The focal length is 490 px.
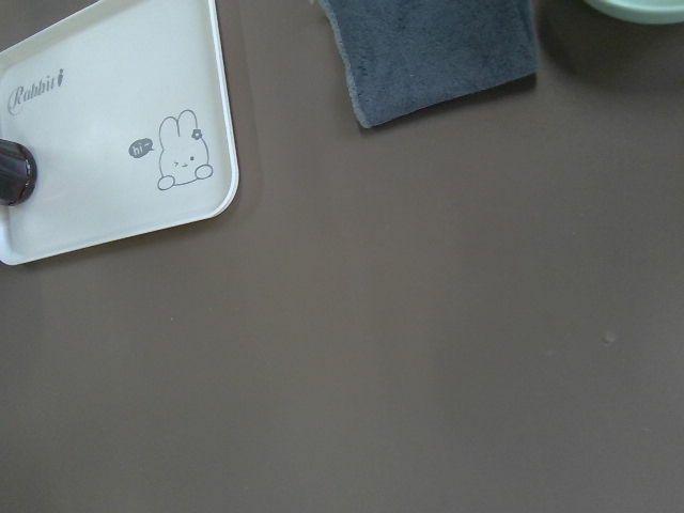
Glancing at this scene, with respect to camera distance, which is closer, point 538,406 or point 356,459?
point 538,406

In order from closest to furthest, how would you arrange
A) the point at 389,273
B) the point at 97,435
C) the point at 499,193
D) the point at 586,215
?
1. the point at 586,215
2. the point at 499,193
3. the point at 389,273
4. the point at 97,435

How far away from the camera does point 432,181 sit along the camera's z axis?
13.43 inches

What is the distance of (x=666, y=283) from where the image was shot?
0.286 meters

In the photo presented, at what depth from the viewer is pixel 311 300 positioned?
37.7 centimetres

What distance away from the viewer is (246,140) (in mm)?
401

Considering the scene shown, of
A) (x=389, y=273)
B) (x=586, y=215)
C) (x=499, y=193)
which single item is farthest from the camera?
(x=389, y=273)

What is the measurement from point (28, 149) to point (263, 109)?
27.9cm

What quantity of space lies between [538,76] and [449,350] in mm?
187

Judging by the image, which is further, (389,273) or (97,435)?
(97,435)

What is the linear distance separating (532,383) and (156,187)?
0.341m

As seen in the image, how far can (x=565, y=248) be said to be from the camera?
307 mm

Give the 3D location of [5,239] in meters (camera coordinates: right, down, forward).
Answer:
(-0.351, -0.016, 0.513)

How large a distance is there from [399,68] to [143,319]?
304mm

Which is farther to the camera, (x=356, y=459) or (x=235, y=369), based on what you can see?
(x=235, y=369)

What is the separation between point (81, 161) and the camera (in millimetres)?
474

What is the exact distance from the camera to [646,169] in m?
0.291

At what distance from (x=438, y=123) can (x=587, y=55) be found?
0.098 m

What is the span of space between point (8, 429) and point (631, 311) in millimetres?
587

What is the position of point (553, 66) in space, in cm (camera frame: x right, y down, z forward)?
(13.2, -11.9, 31.2)

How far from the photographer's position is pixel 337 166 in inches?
14.56

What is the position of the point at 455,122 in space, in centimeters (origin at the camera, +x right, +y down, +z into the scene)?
(7.6, -9.0, 33.6)

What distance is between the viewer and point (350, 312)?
0.364 meters
